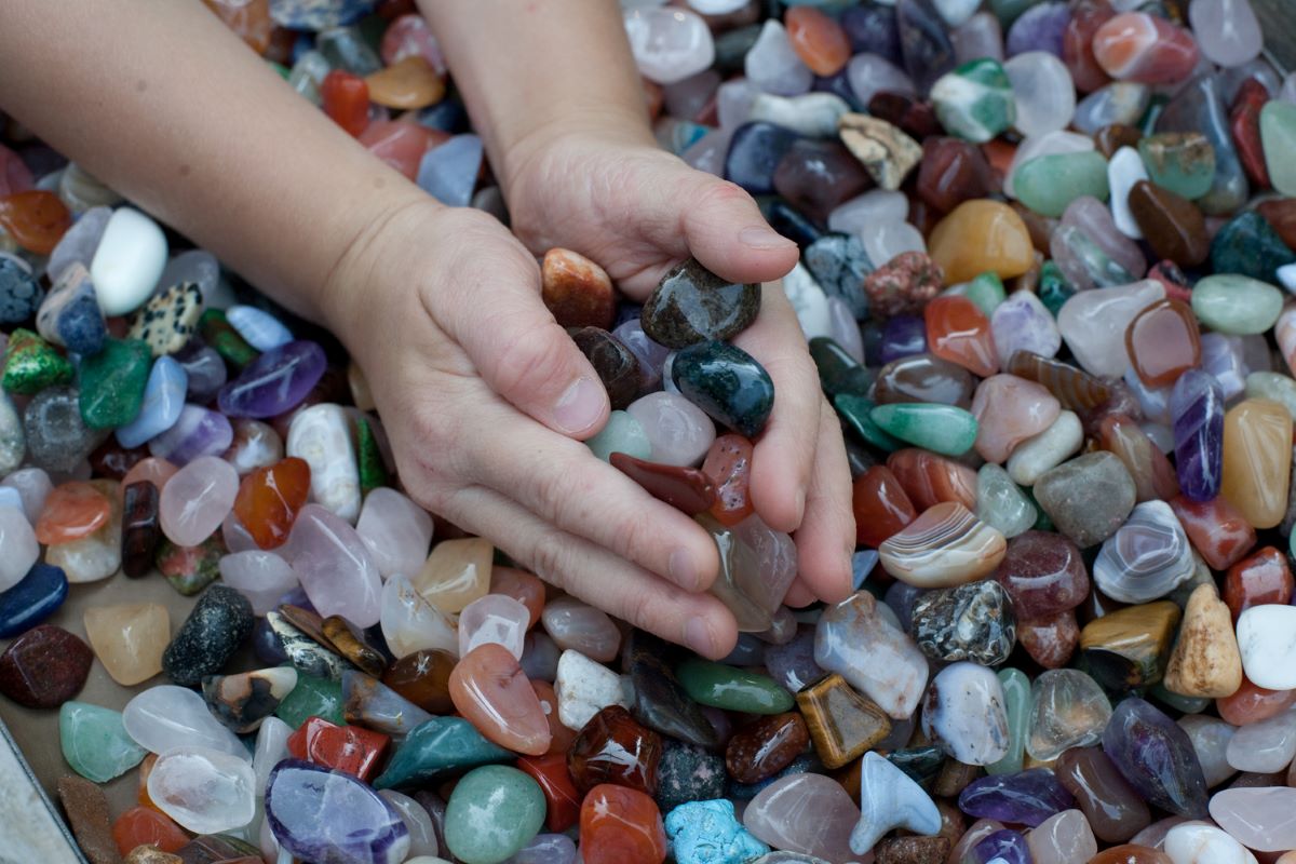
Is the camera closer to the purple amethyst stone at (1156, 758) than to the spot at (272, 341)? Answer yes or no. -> yes
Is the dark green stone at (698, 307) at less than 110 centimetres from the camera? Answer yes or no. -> yes
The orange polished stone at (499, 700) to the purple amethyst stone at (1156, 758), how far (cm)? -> 16.0 centimetres
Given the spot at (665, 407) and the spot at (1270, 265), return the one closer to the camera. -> the spot at (665, 407)
